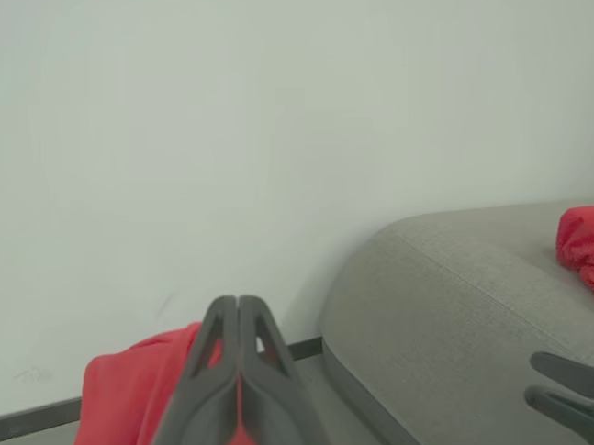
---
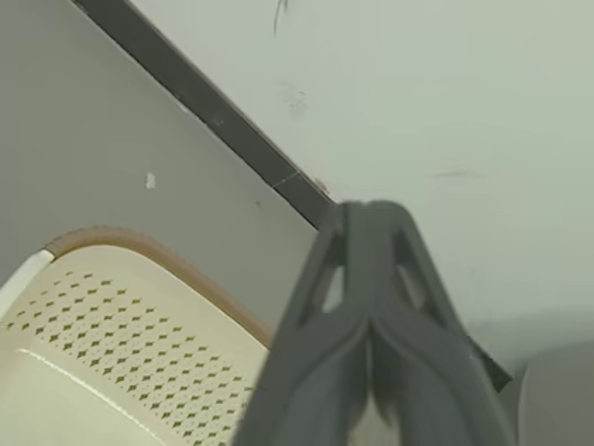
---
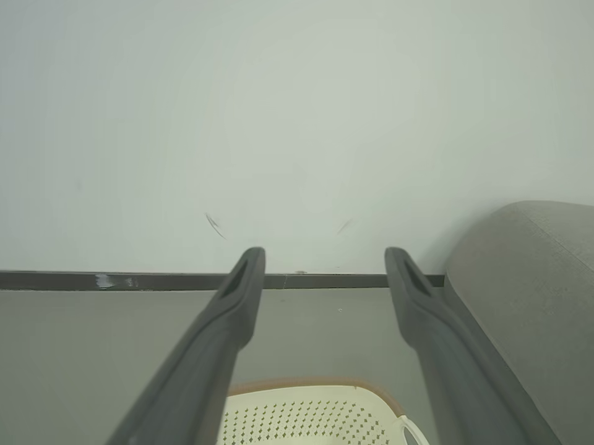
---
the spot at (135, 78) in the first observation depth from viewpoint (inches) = 16.4
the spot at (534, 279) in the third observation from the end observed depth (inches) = 21.5
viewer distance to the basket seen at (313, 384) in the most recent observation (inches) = 15.3
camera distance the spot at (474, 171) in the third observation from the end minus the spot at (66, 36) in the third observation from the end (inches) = 18.2
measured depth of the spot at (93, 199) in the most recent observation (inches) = 19.6
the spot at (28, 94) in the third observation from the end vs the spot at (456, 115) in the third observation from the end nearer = spot at (28, 94) in the third observation from the end
